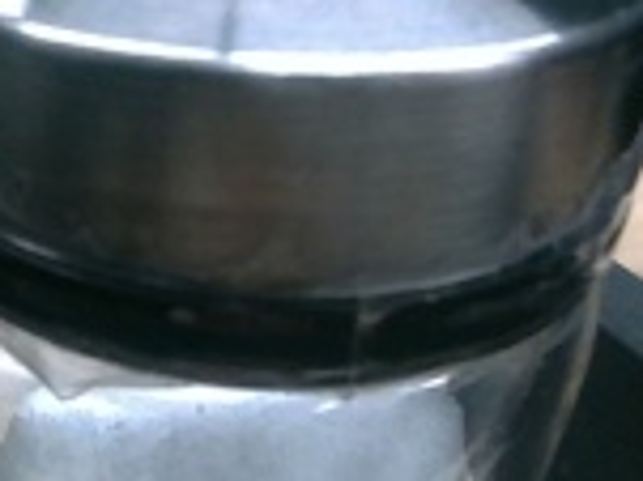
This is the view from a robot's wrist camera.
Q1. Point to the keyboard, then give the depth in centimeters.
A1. no keyboard in this image

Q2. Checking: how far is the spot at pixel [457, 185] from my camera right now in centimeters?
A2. 5.2

